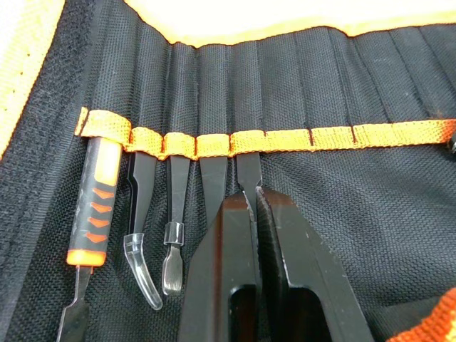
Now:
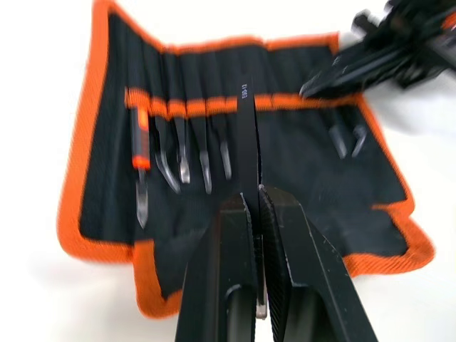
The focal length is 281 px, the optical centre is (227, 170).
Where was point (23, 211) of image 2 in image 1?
out of view
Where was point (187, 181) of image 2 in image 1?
[175, 290]
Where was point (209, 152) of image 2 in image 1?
hidden
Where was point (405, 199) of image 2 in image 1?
out of view
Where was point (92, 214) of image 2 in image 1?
out of view
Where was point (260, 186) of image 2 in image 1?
on the gripper
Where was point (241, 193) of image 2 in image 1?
on the gripper
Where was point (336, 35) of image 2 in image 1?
out of view
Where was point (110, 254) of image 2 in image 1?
out of view
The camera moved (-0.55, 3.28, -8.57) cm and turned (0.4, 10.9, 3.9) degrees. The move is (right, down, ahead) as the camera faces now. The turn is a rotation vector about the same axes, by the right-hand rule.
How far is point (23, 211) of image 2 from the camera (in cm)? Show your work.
Match in image 1: out of view, so can't triangulate
Depth ~ 15.4 cm
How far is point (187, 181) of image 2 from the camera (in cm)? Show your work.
Match in image 1: (175, 290)
Lens distortion: small
With the camera's turn undone = (175, 290) rotated by (-0.4, -10.9, -3.9) degrees = (126, 304)
Shift in y = 304 - 181 = 123 px
Pixels from centre = 304 - 170 = 134 px
Depth = (focal length * move down - pixels from centre * move ahead) / shift = (281 * 3.28 - 134 * (-8.57)) / 123 = (921.68 - (-1148.38)) / 123 = 2070.06 / 123 = 16.8 cm
